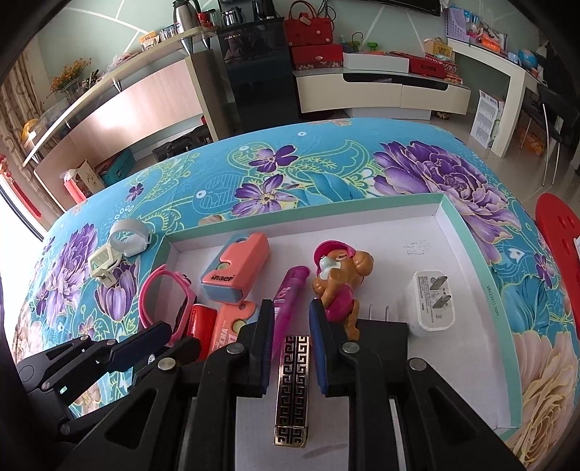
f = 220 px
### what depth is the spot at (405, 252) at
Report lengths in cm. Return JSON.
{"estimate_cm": 17.9}

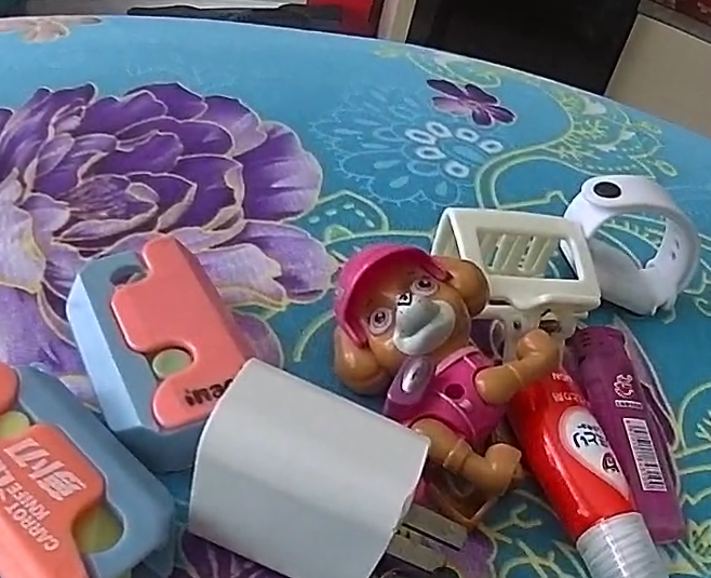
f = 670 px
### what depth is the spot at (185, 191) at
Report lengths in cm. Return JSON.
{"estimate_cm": 24.7}

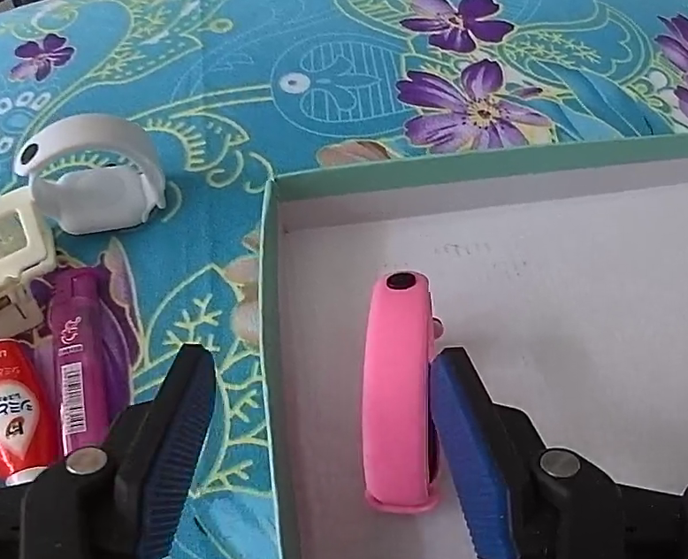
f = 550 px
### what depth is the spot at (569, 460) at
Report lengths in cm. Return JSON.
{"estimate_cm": 8.0}

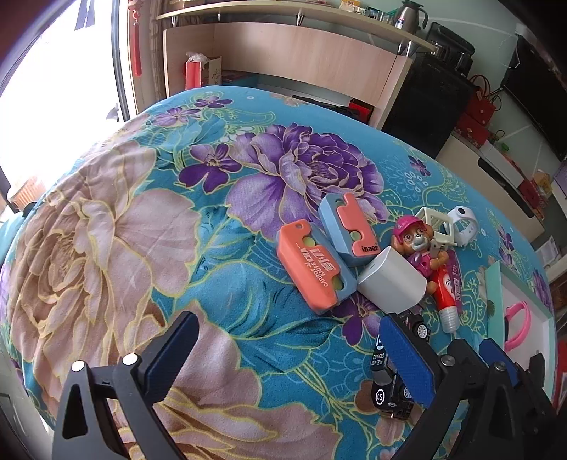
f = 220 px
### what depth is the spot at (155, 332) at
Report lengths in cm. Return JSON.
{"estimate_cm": 12.1}

